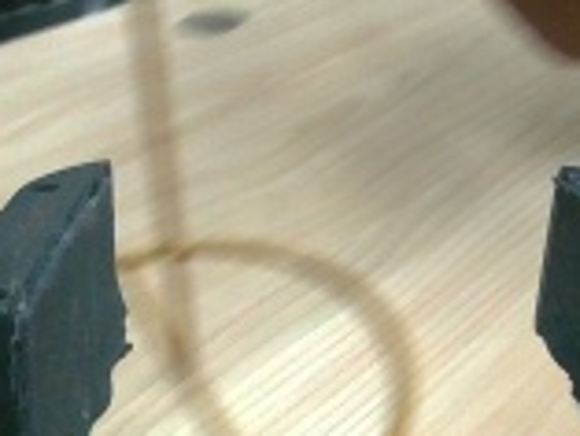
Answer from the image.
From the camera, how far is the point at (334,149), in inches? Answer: 17.0 inches
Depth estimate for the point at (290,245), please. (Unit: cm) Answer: 36.0 centimeters
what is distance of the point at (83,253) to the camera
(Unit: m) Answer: 0.089 meters
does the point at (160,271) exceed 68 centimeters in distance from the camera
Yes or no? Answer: no
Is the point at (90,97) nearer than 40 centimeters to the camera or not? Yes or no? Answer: no
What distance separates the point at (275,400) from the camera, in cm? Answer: 28.5 centimeters
